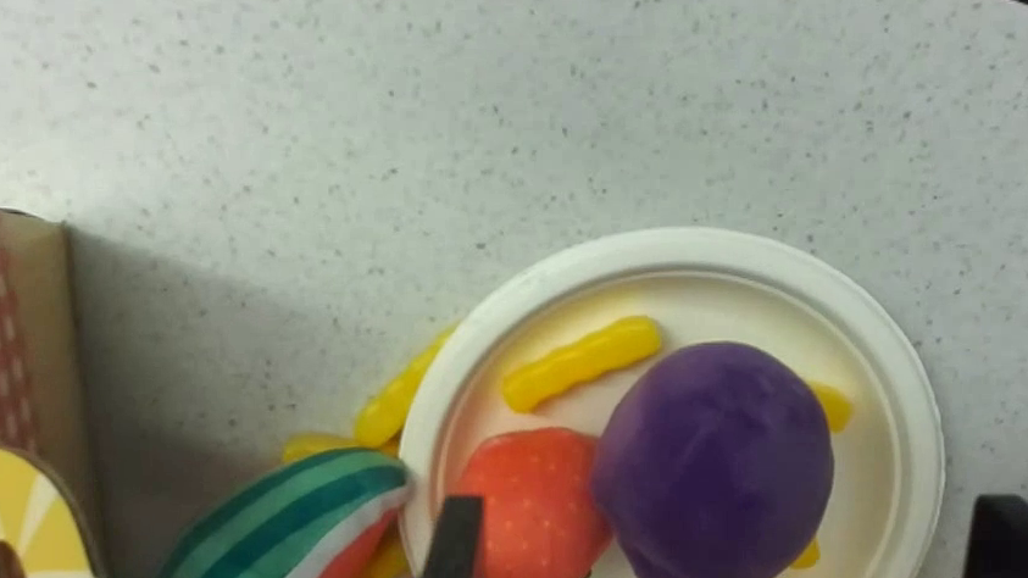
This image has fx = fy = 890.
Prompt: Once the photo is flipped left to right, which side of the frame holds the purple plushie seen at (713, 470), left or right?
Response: left

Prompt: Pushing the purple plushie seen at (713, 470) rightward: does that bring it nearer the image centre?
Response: no

